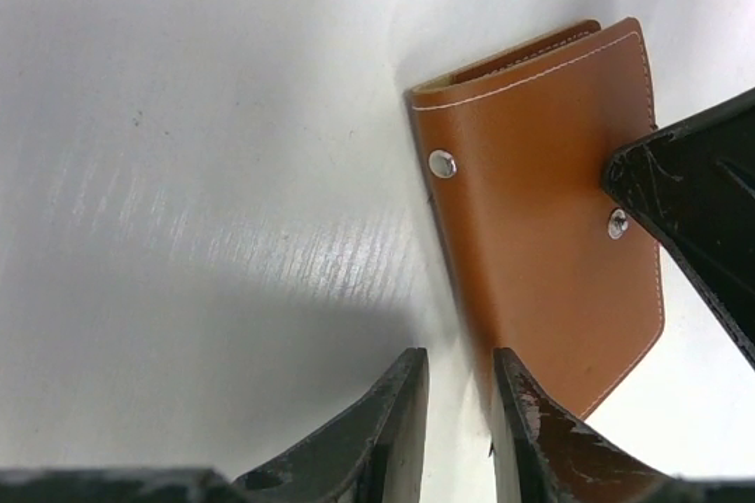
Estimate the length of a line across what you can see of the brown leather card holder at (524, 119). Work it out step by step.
True size ~ 10.5 cm
Edge pixels: (519, 47), (606, 395)
Size in pixels = sqrt((606 - 519)**2 + (395 - 47)**2) = 359 px
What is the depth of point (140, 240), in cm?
10.3
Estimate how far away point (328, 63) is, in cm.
12.0
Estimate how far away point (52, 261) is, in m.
0.09
